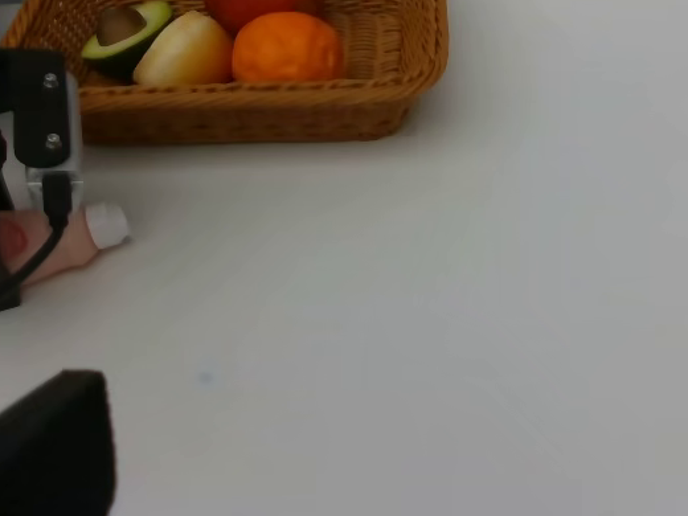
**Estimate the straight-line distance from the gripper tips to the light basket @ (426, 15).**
0.443 m

